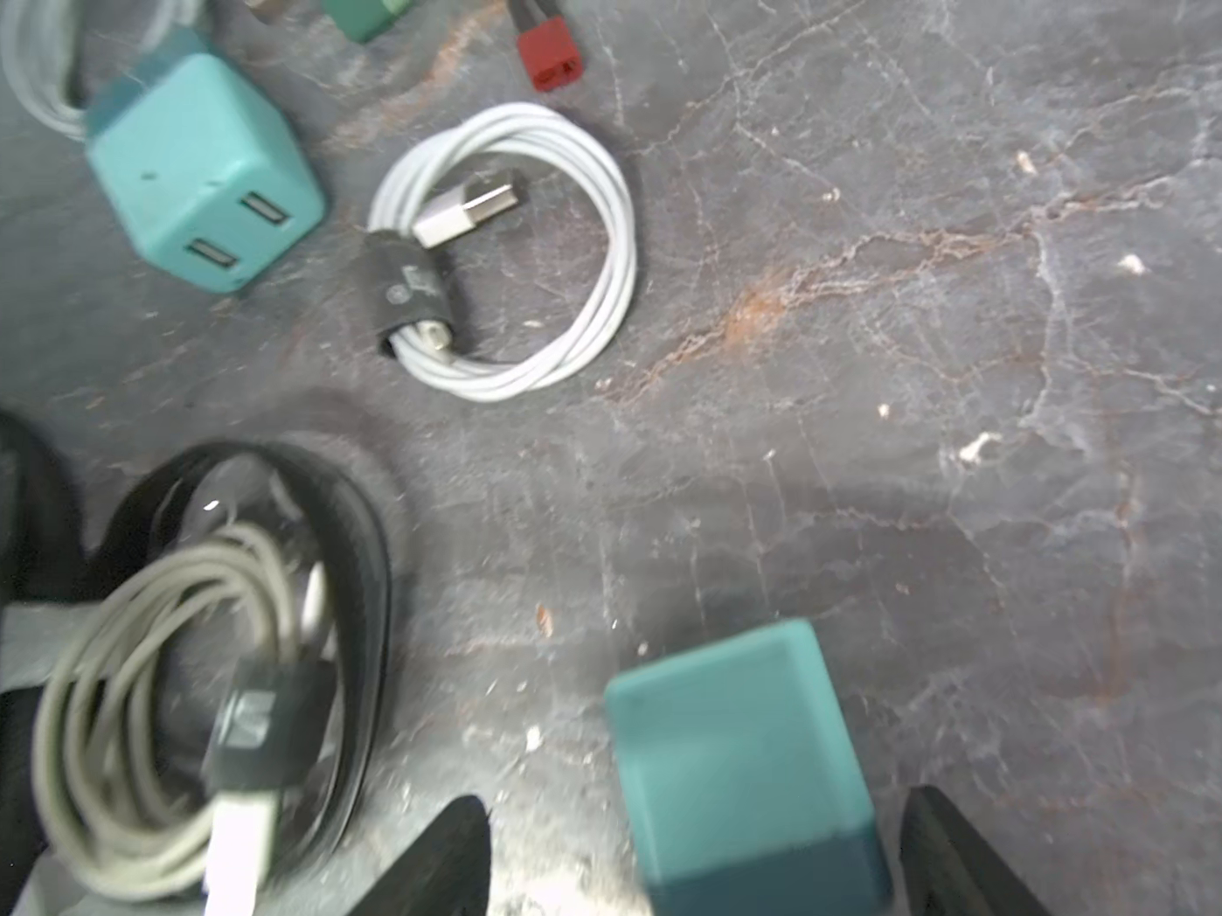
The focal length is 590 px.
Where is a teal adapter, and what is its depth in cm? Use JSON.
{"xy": [742, 781], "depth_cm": 9.9}
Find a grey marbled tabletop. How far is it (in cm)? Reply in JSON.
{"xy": [1133, 454], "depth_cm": 11.7}
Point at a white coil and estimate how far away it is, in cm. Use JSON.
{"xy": [614, 274], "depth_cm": 13.5}
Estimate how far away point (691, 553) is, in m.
0.132
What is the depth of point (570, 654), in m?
0.135
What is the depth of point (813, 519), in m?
0.128
